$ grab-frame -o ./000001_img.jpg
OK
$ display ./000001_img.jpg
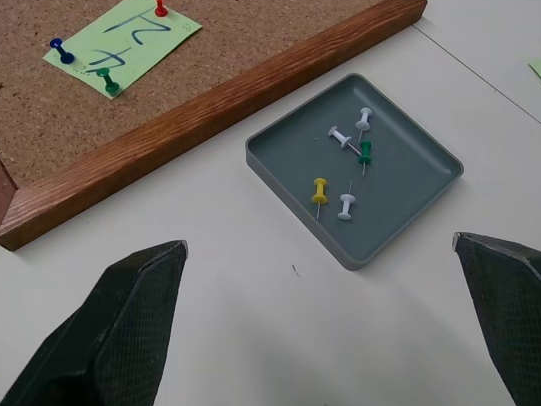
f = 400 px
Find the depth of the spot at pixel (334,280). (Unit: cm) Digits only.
19.5
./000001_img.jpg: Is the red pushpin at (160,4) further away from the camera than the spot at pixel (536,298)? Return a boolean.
true
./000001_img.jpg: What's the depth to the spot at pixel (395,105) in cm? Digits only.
23.3
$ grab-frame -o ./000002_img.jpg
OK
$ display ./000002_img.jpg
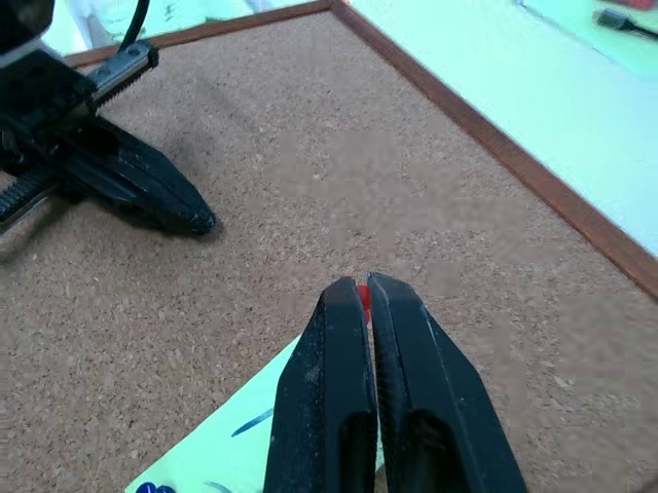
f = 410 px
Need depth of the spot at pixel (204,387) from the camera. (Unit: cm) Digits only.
15.0
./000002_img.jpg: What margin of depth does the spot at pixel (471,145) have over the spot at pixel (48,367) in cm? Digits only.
7.7
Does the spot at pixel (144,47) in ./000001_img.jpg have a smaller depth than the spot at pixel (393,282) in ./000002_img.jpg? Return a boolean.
false
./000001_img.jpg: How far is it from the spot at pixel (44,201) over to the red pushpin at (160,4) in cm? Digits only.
13.7
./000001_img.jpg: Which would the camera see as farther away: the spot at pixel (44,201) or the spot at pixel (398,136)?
spot at pixel (398,136)
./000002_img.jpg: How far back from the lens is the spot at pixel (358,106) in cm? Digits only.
25.4
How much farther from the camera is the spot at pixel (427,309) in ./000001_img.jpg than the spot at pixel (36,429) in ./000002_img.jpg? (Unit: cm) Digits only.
5.0
